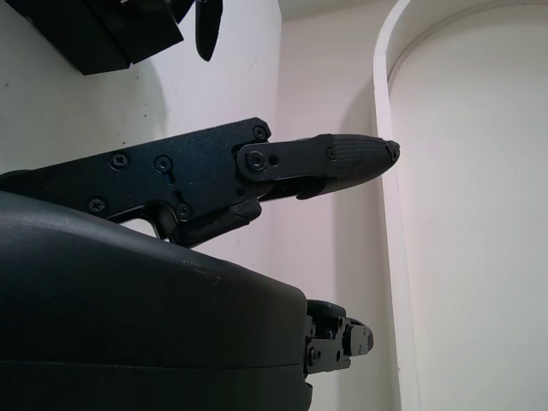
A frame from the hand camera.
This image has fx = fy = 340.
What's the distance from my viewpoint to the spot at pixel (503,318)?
About 69.7 cm from the camera.
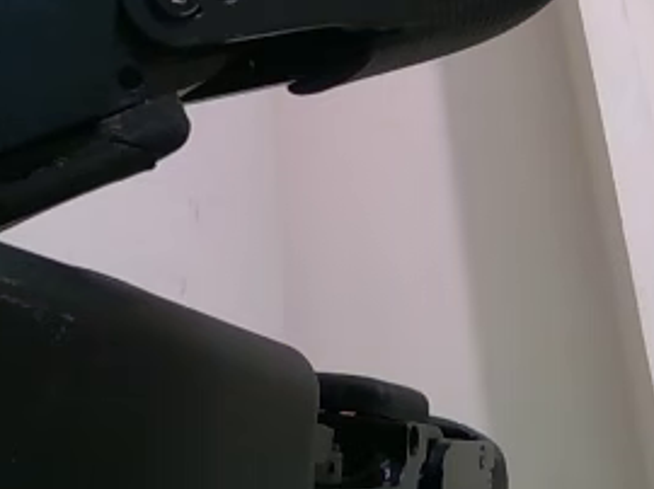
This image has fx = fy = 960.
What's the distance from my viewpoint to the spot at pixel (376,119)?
About 99.9 cm from the camera.
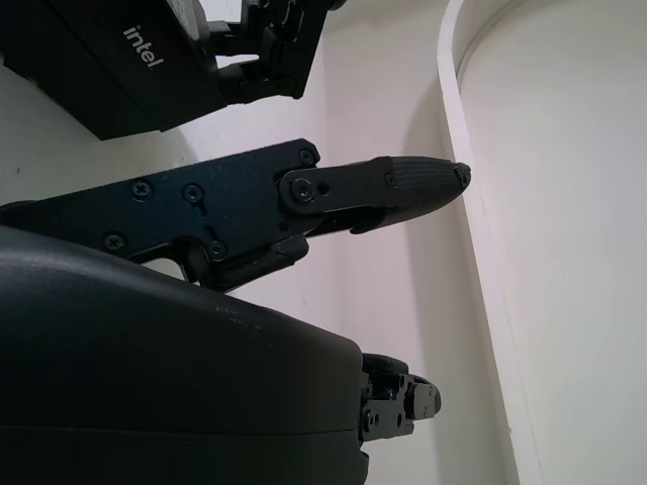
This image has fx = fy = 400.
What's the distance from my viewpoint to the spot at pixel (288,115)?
About 56.5 cm from the camera.
